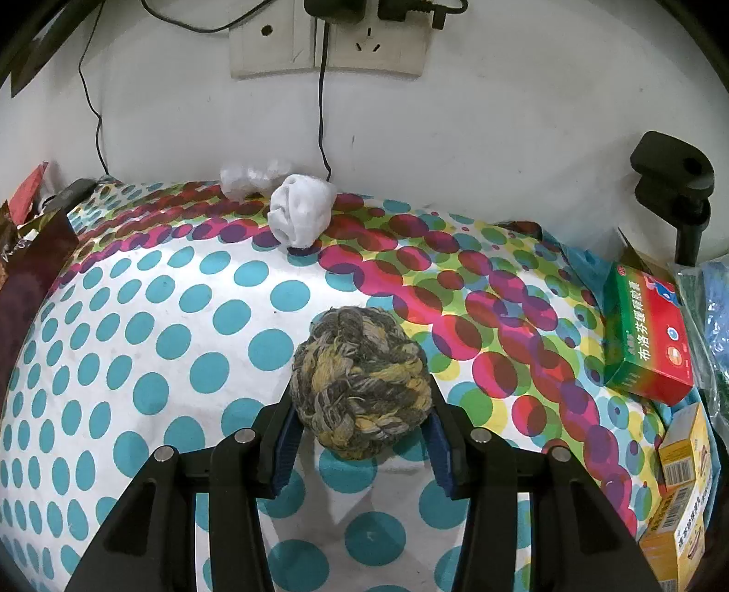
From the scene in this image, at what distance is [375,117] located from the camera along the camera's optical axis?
201 mm

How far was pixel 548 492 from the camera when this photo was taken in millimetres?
51

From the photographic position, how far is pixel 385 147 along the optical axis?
219mm

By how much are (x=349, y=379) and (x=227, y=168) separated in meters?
0.224

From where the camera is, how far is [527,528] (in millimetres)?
81

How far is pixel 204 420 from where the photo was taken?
0.110 metres

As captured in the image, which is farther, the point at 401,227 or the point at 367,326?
the point at 401,227

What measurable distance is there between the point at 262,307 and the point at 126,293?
0.120 m

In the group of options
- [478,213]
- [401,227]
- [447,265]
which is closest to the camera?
[447,265]

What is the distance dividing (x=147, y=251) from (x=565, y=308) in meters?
0.340

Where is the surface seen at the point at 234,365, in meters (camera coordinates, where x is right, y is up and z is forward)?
(-0.067, -0.035, 0.132)

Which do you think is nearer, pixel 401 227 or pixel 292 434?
pixel 292 434

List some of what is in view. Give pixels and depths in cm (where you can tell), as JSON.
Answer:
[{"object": "dotted tablecloth", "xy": [133, 365], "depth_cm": 12.3}, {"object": "rope ball", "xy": [361, 381]}]

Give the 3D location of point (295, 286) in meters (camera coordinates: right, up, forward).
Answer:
(-0.042, 0.006, 0.170)

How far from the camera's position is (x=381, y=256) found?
0.193 metres

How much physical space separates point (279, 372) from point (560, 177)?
0.265 metres

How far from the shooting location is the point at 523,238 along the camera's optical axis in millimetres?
228

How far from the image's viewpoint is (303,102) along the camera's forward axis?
200mm
